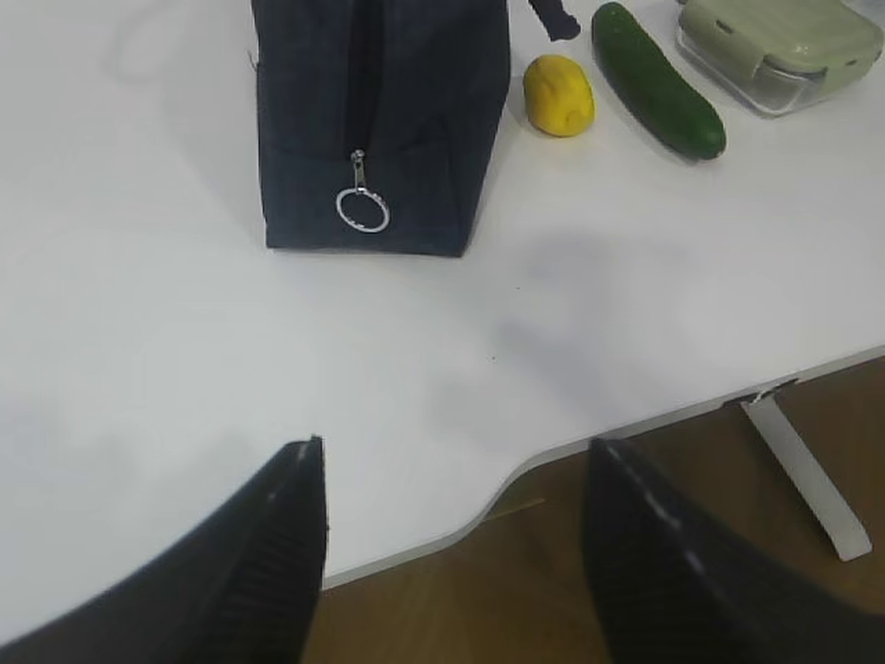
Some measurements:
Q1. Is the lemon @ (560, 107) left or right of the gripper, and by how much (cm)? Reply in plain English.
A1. Estimate: 8.4 cm right.

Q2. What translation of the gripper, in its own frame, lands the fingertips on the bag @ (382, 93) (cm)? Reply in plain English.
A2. It's 3.5 cm left, 5.0 cm up and 26.8 cm forward.

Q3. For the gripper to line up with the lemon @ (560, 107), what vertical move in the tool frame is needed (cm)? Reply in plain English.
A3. I'd say 3.0 cm up.

